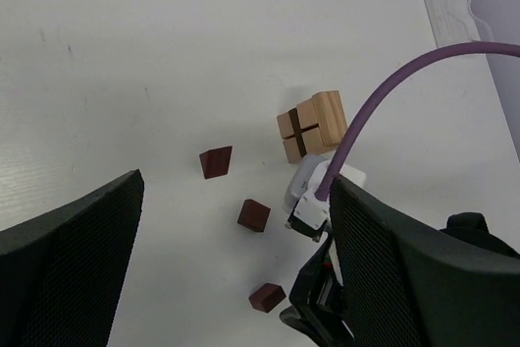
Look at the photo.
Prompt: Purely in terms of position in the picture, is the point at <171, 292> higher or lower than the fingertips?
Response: The point at <171, 292> is lower in the picture.

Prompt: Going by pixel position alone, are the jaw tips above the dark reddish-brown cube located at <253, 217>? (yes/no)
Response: Yes.

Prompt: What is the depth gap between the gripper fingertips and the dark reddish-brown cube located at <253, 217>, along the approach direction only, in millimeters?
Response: To be level with the dark reddish-brown cube located at <253, 217>, the gripper must still advance 121 millimeters.

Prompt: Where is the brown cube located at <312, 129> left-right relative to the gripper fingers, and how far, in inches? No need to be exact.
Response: Centering the tool tip on the brown cube located at <312, 129> calls for a sideways translation of 3 inches right.

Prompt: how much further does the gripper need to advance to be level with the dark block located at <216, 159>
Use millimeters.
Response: Moving straight along its axis, the tool tip reaches the level of the dark block located at <216, 159> after 165 millimeters.

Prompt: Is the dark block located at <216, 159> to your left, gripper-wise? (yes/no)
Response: Yes

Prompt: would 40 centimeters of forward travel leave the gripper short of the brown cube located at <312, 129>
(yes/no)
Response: No

